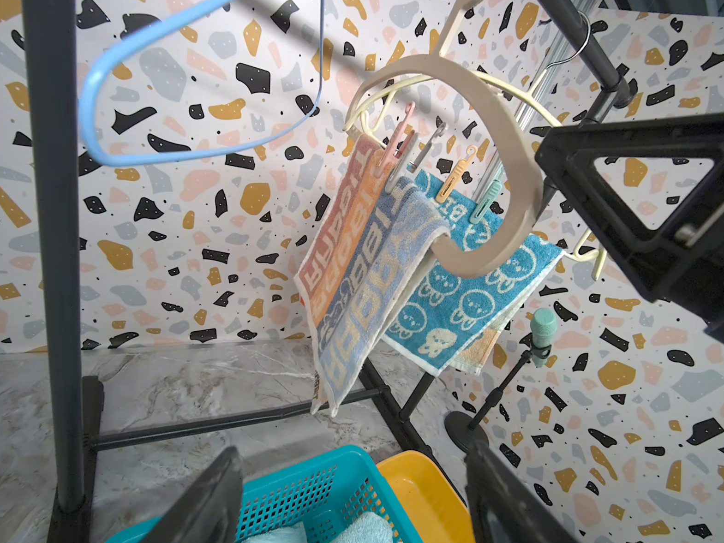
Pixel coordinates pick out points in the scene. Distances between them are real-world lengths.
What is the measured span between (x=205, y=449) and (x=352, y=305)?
376 millimetres

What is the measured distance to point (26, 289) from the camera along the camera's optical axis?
0.447 metres

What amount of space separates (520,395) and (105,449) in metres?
0.853

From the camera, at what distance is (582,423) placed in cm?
69.0

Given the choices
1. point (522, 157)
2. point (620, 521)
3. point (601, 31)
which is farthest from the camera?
point (601, 31)

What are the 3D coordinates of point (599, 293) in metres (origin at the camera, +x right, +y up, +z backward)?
(0.513, -0.046, -0.689)

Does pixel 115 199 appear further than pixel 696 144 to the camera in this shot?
Yes

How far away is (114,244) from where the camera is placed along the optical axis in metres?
0.491

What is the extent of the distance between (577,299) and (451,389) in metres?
0.394

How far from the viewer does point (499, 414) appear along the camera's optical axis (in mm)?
825

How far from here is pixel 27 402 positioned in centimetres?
44.6

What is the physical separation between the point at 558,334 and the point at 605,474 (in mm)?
279

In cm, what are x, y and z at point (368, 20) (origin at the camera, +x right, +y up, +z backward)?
(1.0, 40.4, -55.3)

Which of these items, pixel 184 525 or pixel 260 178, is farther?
pixel 260 178

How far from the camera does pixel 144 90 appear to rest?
422mm

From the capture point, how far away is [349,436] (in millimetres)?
625

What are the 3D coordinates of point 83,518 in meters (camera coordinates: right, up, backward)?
(-0.327, -0.270, -0.342)

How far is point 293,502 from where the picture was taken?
428 mm

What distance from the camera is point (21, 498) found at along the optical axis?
358 mm

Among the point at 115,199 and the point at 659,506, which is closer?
the point at 115,199

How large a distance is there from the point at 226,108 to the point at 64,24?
37.1 cm

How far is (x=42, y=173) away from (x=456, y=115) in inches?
28.64

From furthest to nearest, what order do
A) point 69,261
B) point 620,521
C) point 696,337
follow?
point 620,521 > point 696,337 > point 69,261
